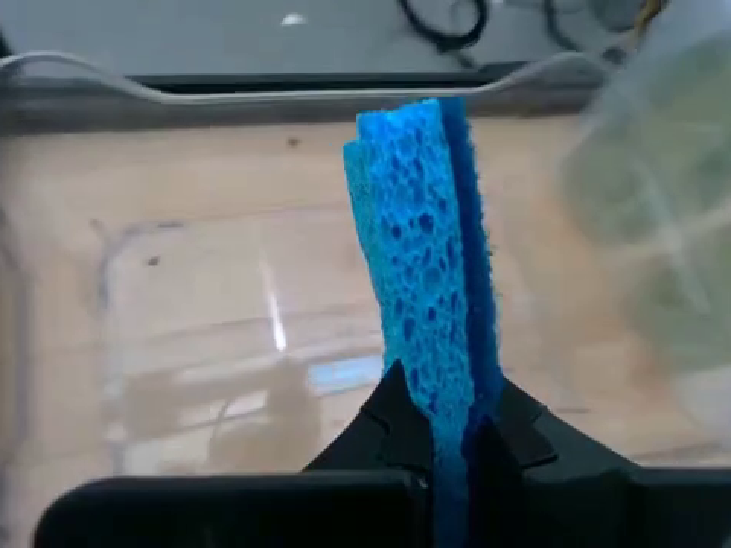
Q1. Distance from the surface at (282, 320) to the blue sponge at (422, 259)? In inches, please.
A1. 7.2

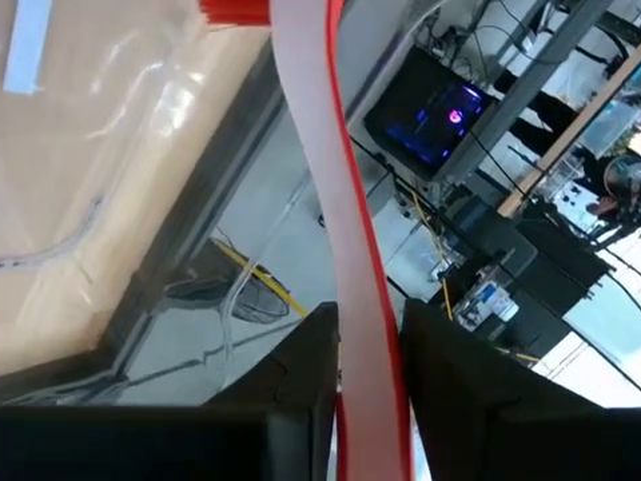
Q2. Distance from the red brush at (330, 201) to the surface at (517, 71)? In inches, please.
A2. 103.8

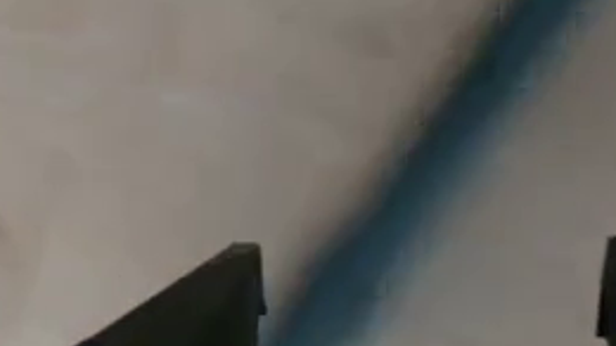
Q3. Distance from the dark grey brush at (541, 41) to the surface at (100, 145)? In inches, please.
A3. 3.7

